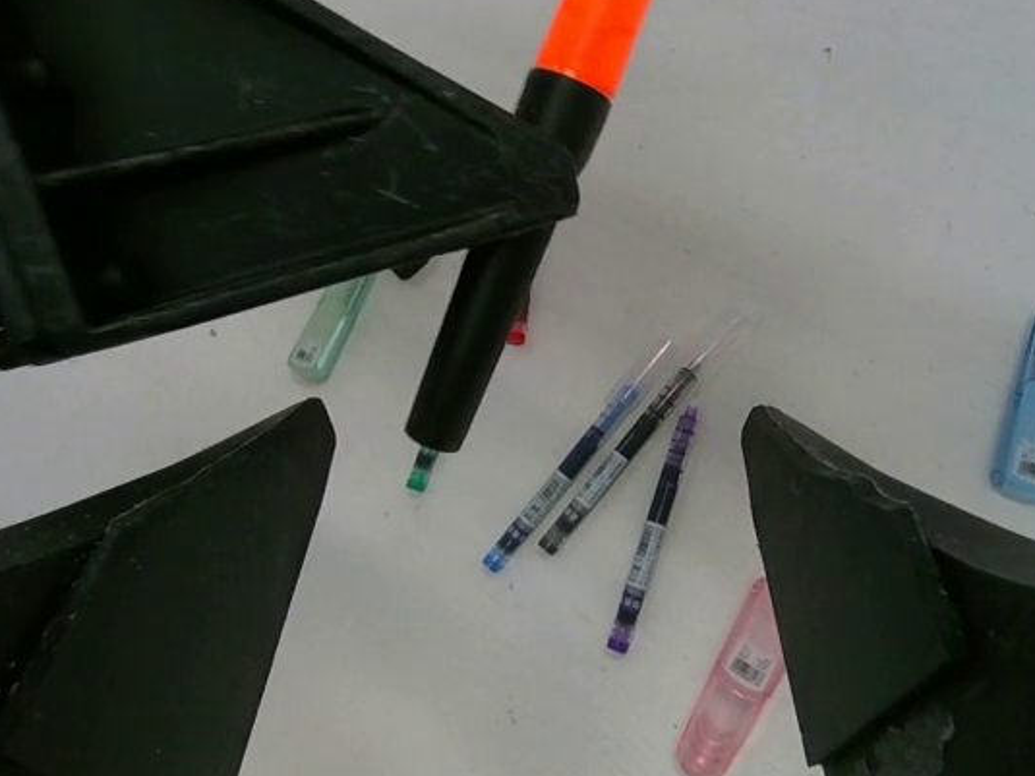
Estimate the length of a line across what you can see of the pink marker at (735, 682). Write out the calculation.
Actual size ≈ 2.4 cm
Edge pixels: (711, 671), (767, 698)
Size in pixels = √((767 - 711)² + (698 - 671)²) = 62 px
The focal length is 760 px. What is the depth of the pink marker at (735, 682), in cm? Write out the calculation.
Depth = focal length · actual size / size in pixels = 760 · 2.4 / 62 = 29.4 cm
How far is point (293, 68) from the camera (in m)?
0.12
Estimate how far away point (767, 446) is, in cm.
13.5
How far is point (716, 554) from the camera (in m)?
0.34
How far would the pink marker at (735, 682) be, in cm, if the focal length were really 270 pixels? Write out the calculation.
Depth = focal length · actual size / size in pixels = 270 · 2.4 / 62 = 10.5 cm
